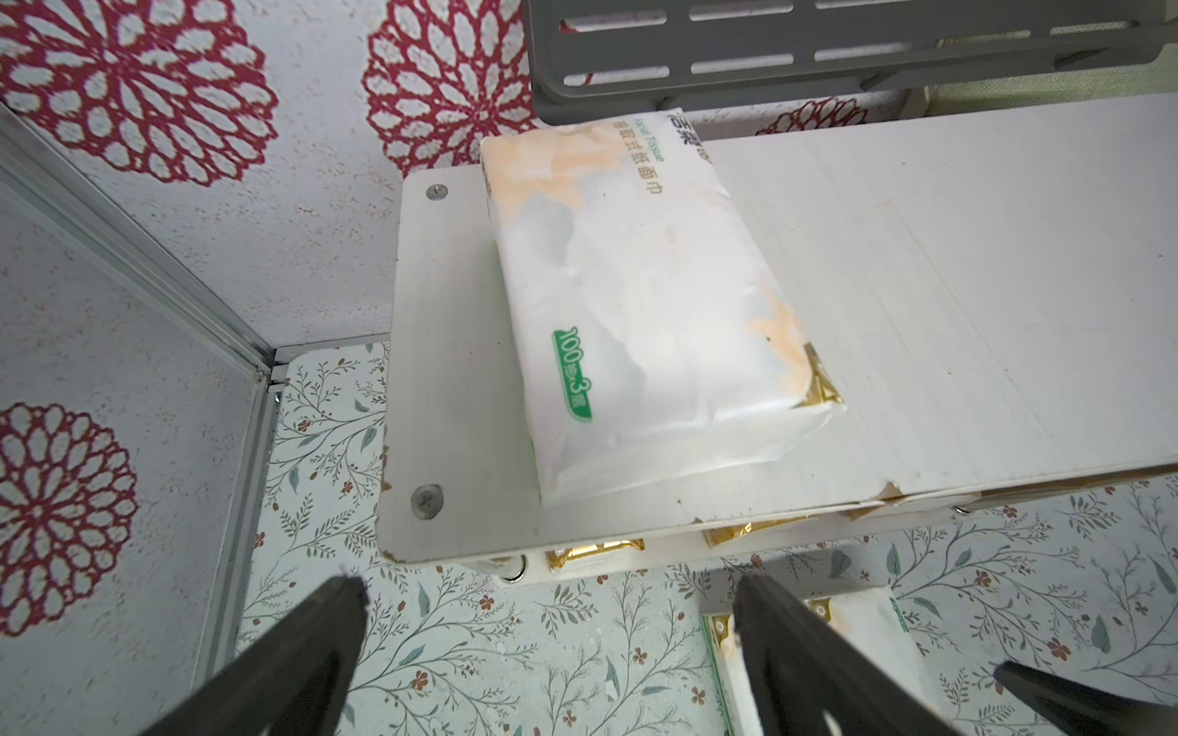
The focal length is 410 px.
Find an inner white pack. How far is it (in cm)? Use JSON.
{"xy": [669, 361], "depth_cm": 12.0}
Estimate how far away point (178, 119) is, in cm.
34.7
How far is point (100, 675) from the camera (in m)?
0.369
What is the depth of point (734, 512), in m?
0.147
